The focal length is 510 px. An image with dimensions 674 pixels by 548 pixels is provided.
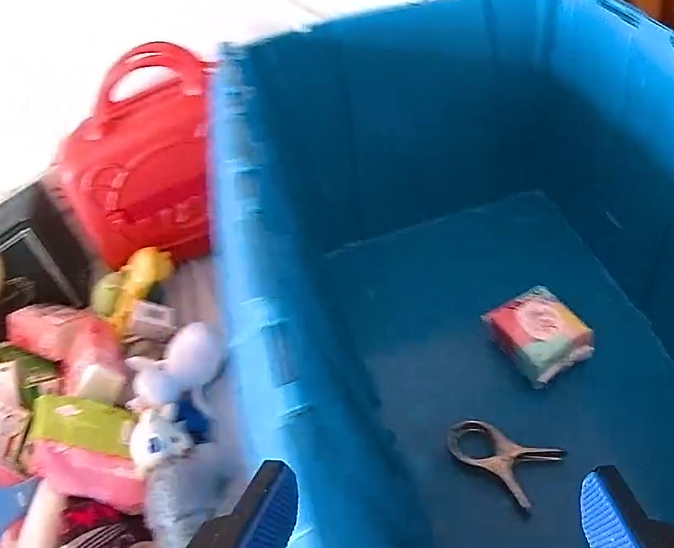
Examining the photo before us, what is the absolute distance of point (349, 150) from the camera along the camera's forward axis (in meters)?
0.54

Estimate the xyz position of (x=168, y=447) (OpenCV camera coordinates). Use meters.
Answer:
(-0.150, 0.142, 0.403)

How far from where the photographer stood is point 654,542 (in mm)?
64

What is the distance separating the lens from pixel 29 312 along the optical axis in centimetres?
57.0

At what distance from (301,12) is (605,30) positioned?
1.360 feet

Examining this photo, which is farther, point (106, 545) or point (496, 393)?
point (496, 393)

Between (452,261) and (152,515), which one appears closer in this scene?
(152,515)

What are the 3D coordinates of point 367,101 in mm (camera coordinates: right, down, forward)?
(27, -180, 509)

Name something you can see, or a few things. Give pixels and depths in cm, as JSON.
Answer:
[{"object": "small printed packet", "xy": [540, 336], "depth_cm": 43.2}, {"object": "metal clip", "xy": [499, 455], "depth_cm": 39.8}]

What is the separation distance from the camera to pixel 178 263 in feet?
2.15

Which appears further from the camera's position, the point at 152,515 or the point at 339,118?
the point at 339,118

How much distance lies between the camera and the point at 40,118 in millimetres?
600

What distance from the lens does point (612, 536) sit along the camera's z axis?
0.07 meters

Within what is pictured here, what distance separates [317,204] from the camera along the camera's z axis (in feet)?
1.88

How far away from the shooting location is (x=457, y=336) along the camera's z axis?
0.50 m

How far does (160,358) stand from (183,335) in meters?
0.05

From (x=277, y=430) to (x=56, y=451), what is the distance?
1.158 feet

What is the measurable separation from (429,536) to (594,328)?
27.3cm
